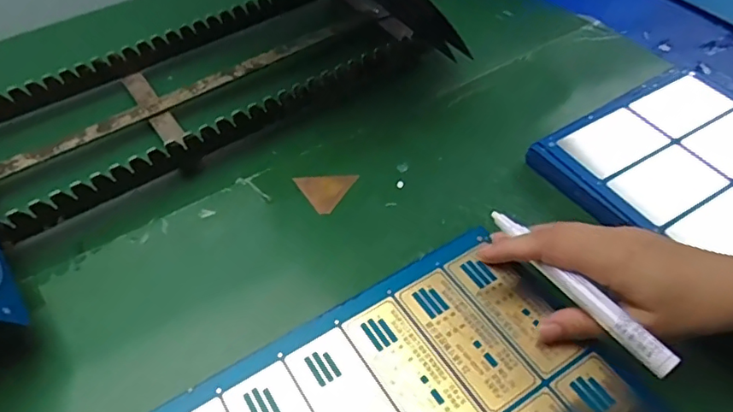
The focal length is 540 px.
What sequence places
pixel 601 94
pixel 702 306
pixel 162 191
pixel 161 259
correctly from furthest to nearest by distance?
pixel 601 94
pixel 162 191
pixel 161 259
pixel 702 306

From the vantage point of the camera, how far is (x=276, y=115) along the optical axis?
48.3 cm

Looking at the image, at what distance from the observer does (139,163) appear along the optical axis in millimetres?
430

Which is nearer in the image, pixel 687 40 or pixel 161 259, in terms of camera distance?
pixel 161 259

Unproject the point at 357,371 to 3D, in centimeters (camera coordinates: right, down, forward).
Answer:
(-0.5, 10.1, 33.1)

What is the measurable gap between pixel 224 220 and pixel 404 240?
0.149m

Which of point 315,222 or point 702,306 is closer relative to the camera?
point 702,306

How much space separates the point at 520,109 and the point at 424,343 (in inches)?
11.47

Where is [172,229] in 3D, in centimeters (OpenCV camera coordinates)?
(-15.5, 1.9, 43.6)

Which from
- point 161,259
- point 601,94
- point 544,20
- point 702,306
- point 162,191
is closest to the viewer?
point 702,306

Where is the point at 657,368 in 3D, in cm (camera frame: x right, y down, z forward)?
(15.7, 8.8, 29.4)

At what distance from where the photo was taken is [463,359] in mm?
335

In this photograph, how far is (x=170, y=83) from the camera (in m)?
0.566

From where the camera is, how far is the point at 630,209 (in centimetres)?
41.6

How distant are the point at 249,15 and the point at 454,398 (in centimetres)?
44.7

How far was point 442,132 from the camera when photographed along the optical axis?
0.507 meters

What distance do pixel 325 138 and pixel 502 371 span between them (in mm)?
255

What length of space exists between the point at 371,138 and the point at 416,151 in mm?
43

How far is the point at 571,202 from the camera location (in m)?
0.446

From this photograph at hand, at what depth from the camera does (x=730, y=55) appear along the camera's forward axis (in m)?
0.575

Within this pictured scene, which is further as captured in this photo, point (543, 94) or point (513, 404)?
point (543, 94)

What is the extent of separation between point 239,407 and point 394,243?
173mm

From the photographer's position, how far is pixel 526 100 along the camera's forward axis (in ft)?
1.805
